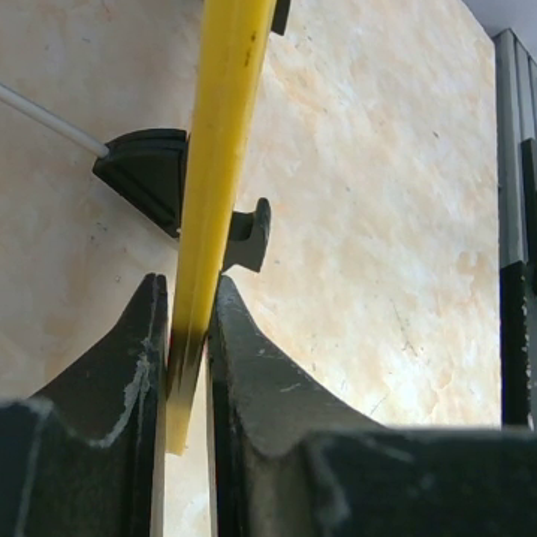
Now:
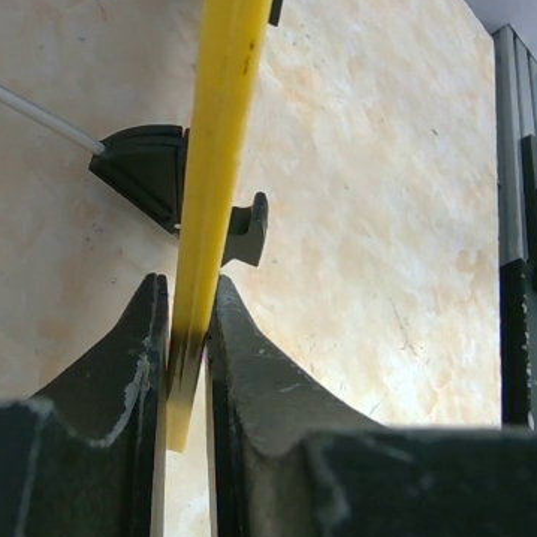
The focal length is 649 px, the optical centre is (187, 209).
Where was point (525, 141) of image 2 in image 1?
[526, 144]
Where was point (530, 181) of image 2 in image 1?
[530, 184]
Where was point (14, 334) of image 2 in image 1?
[19, 331]
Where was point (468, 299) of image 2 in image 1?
[469, 301]
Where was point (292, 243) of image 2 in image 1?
[294, 244]
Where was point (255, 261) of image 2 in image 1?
[256, 265]
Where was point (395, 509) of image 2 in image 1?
on the gripper
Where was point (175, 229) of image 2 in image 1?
[177, 233]
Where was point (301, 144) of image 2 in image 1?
[303, 145]
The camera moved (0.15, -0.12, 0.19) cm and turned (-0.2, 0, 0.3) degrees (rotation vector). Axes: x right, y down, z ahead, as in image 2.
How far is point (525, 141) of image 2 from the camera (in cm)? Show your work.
In image 1: (526, 144)
Lens distortion: small
Corrected for the turn = (526, 144) rotated by (0.2, 0, -0.3) degrees = (526, 140)
Shift in x = 526 − 525 = 1 px, too small to triangulate
Depth by eye ≈ 59.3 cm
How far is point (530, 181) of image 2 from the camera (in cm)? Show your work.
In image 1: (530, 184)
Lens distortion: small
Corrected for the turn = (530, 184) rotated by (0.2, 0, -0.3) degrees = (530, 180)
Shift in y = 180 − 181 = -1 px, too small to triangulate
Depth by eye ≈ 54.7 cm
